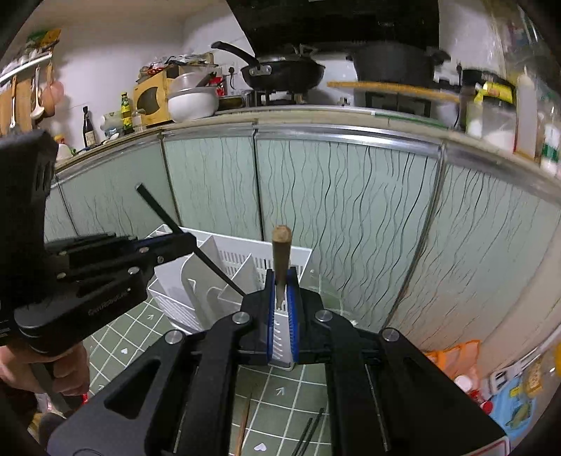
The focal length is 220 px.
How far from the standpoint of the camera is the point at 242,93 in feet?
2.721

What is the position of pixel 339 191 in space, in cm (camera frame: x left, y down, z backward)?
(-14.3, -7.6, -48.6)

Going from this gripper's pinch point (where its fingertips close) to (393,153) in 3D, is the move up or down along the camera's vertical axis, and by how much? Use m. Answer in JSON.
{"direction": "up", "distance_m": 0.181}

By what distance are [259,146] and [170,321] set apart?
45.8 cm

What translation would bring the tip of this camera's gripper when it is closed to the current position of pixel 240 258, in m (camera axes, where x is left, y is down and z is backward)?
(0.052, 0.010, -0.161)

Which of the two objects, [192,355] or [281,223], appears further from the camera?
[281,223]

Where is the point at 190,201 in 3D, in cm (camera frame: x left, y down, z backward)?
(34.4, -9.0, -79.5)

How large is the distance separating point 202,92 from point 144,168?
36.0cm

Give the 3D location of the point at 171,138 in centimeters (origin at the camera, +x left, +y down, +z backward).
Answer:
(39.5, -31.8, -68.7)

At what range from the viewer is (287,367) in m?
0.274

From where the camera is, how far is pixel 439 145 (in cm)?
31.6

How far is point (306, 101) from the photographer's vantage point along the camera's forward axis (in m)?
0.720

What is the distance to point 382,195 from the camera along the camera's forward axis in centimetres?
43.6

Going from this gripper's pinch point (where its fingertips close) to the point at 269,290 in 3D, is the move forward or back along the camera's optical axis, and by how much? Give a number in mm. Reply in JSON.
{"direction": "back", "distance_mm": 27}

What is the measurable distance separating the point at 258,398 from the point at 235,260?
0.215 metres

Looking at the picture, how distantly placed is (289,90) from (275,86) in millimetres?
61

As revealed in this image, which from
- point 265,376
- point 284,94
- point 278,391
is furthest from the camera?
point 284,94

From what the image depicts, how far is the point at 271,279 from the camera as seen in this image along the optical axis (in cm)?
11.3

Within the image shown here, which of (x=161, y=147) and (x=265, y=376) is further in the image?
(x=161, y=147)

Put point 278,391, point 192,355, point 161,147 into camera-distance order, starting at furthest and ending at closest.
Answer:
point 161,147
point 278,391
point 192,355

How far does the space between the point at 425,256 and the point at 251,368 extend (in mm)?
442

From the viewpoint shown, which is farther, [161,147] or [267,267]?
[161,147]

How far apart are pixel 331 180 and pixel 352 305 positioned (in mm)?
409

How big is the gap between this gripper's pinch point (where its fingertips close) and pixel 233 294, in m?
0.124

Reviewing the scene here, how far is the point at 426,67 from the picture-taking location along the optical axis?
39.8cm

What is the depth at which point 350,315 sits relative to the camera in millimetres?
367

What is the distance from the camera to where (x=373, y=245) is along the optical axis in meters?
0.501
